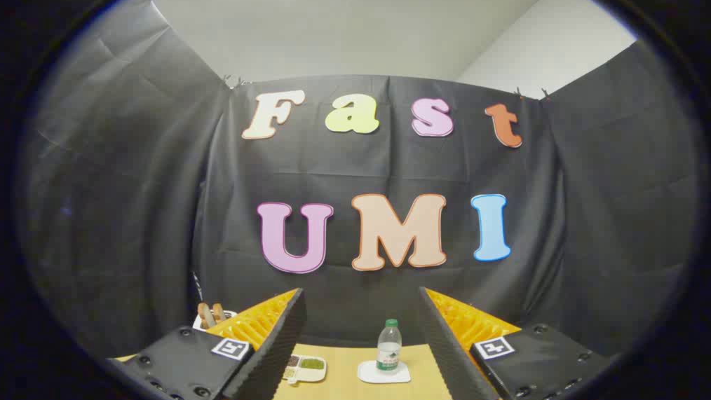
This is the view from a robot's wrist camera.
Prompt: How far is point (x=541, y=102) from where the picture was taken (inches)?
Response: Approximately 34.7 inches.

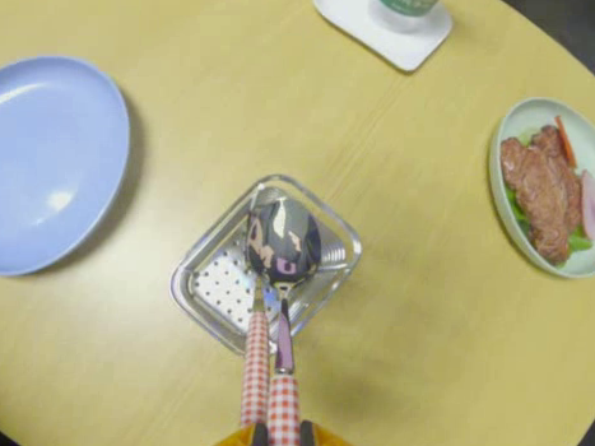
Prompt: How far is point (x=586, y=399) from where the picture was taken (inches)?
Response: Approximately 13.6 inches.

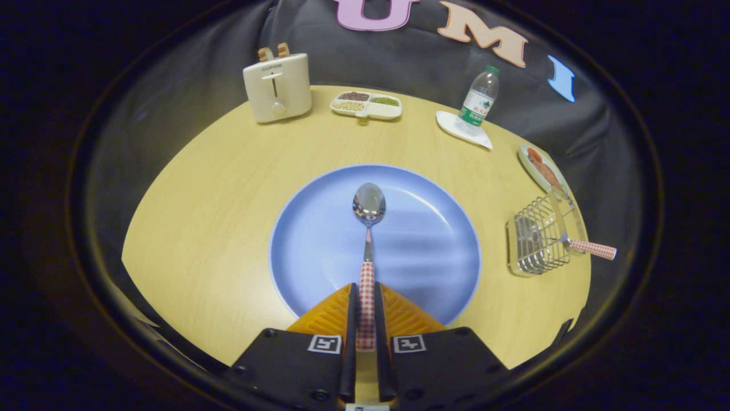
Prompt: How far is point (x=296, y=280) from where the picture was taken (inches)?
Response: Approximately 6.2 inches.

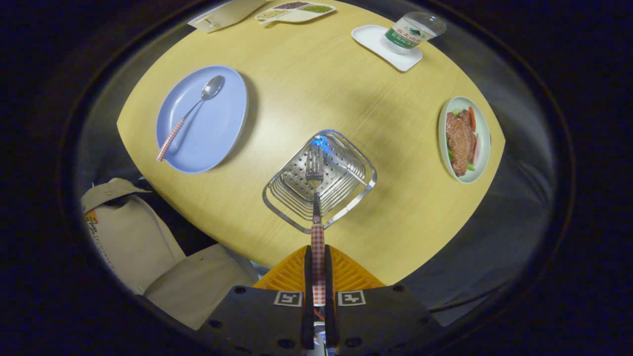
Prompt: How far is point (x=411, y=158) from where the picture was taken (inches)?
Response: Approximately 9.7 inches.

